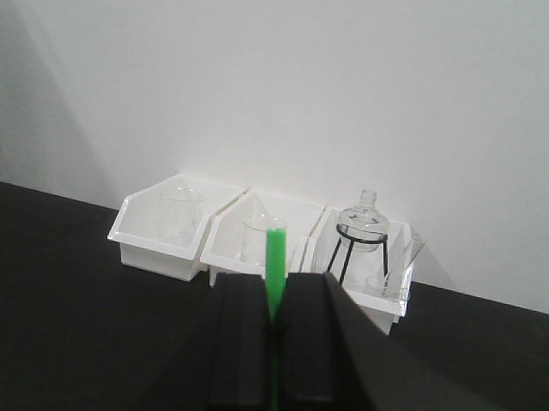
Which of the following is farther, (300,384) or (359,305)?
(359,305)

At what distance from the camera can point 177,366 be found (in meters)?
0.080

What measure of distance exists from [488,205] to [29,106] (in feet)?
3.143

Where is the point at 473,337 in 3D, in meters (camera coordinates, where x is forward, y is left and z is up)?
(0.652, -0.304, -0.223)

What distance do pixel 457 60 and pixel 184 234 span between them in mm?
571

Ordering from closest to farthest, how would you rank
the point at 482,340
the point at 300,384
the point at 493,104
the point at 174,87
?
the point at 300,384 → the point at 482,340 → the point at 493,104 → the point at 174,87

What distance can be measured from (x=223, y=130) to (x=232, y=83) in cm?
9.2

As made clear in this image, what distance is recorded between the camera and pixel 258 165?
32.96 inches

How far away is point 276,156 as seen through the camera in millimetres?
822

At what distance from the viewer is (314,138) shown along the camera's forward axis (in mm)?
793

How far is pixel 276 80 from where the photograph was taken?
2.576 feet

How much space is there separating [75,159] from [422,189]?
732 mm

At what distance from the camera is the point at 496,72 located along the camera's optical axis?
0.689m

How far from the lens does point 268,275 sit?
0.112 m

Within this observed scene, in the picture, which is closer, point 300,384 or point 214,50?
point 300,384

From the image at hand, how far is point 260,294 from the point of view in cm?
10.6

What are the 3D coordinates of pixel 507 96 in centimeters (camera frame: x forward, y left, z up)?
(69.3, -37.8, 15.5)
